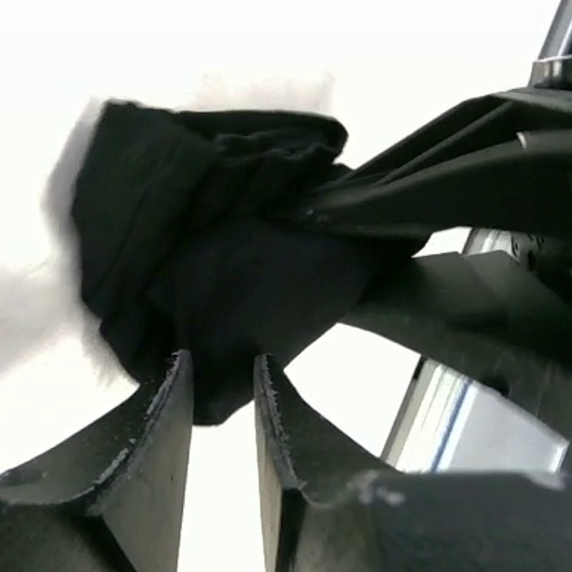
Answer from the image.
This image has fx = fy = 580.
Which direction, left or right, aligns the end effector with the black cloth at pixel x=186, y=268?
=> Left!
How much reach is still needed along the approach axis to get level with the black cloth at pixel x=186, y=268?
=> 2.4 cm.
